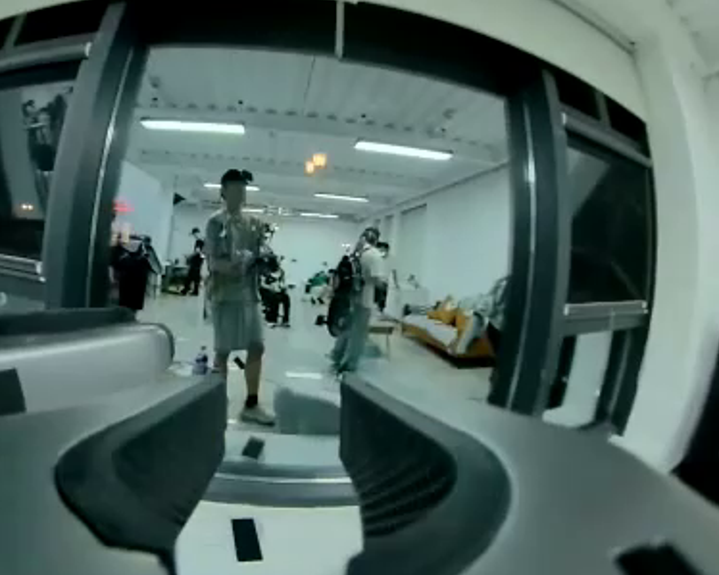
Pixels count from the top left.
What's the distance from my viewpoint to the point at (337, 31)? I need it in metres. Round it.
0.9
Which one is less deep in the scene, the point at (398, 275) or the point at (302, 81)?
point at (302, 81)
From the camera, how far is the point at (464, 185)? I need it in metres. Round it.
4.6
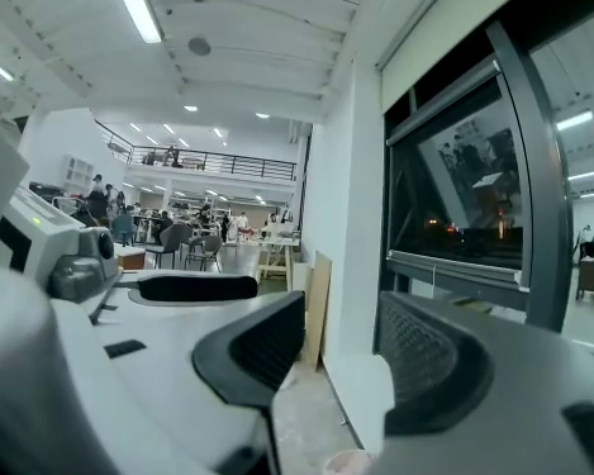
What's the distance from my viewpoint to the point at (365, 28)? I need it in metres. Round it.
0.8
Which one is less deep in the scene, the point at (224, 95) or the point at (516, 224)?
point at (516, 224)
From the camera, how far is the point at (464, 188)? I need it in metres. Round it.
0.6
